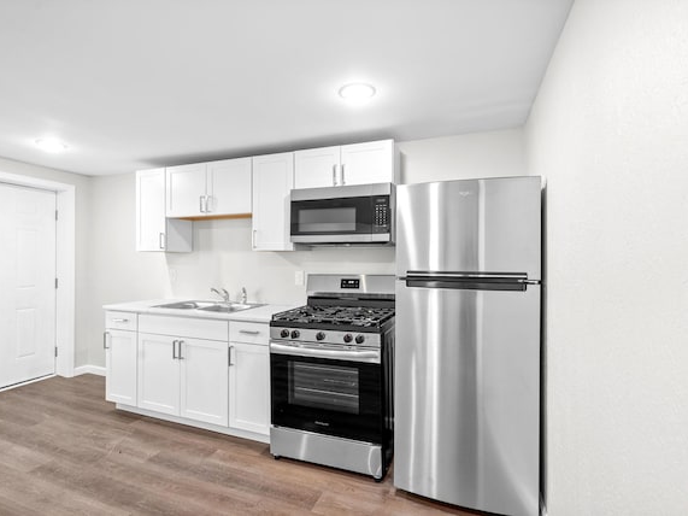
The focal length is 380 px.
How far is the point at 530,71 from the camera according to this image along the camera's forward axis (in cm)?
204

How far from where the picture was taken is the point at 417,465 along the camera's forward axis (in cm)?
220

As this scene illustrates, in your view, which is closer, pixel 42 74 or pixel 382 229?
pixel 42 74

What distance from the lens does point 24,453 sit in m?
2.65

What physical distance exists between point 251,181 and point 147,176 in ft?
4.10

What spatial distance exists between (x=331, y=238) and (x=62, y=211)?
140 inches

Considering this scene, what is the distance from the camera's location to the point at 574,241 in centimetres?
152

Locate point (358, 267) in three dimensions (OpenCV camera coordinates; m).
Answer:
(0.12, 0.08, 3.28)

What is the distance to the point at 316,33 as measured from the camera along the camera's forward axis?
5.45ft

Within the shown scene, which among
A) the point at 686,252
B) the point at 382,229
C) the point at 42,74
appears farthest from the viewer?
the point at 382,229

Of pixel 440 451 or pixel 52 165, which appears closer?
pixel 440 451

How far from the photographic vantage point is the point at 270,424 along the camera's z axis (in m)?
2.75

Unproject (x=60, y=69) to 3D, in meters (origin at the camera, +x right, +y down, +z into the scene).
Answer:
(-1.50, -1.00, 1.95)

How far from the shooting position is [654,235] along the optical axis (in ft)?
2.88

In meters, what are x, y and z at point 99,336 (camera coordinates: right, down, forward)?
(-2.96, 0.95, 4.47)

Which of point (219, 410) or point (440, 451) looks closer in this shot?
point (440, 451)

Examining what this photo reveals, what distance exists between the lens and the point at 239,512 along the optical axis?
2.08 meters

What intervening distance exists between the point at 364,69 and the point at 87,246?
4.24 metres

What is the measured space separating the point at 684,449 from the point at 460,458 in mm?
1516

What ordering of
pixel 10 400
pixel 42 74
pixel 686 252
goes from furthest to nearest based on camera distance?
pixel 10 400
pixel 42 74
pixel 686 252

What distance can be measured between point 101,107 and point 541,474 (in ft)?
11.5

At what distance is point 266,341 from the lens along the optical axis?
2832 millimetres

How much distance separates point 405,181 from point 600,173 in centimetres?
205
